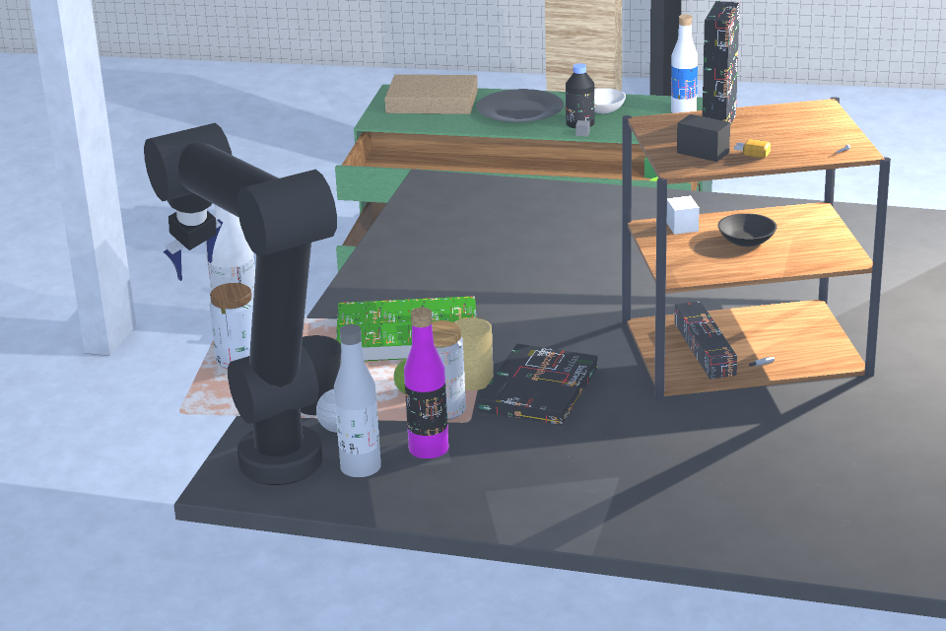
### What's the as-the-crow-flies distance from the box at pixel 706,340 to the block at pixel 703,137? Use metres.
Approx. 0.36 m

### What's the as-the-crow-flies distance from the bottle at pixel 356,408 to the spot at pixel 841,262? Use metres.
Approx. 0.79 m

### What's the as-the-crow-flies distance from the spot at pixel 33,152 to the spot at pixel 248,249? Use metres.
Approx. 2.64 m

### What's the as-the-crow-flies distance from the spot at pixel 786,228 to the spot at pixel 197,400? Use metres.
Approx. 0.97 m

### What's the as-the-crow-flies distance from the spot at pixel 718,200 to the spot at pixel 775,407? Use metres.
Approx. 0.75 m

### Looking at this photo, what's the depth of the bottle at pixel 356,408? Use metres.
Approx. 2.69 m

